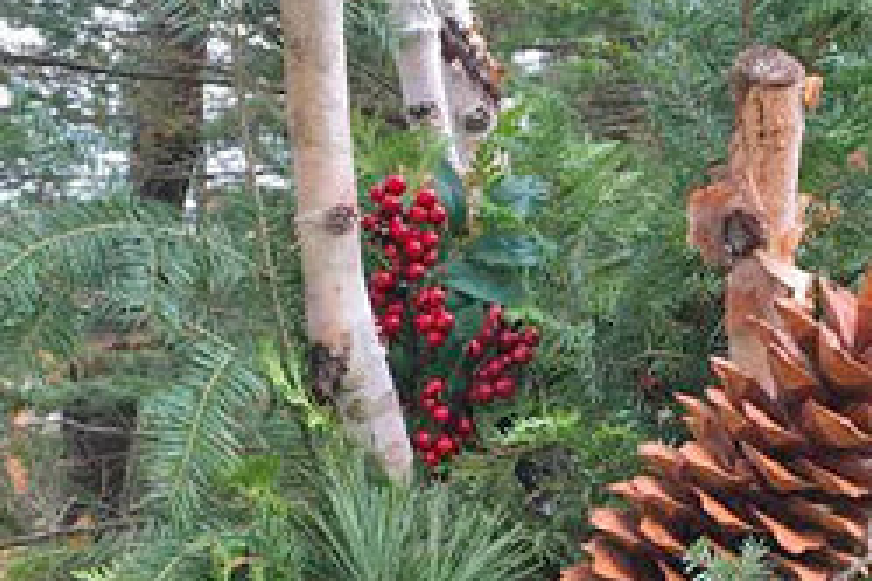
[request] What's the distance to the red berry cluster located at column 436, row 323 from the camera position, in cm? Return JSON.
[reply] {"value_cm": 149.9}
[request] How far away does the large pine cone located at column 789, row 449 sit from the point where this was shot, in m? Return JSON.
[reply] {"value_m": 1.335}
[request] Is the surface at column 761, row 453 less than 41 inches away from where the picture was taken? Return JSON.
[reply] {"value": false}
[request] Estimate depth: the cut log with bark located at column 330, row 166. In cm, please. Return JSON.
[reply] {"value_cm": 142.3}
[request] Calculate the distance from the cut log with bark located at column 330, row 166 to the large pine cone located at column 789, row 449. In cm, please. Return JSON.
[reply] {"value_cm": 32.6}
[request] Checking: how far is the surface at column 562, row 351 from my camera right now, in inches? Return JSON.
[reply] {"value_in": 59.8}
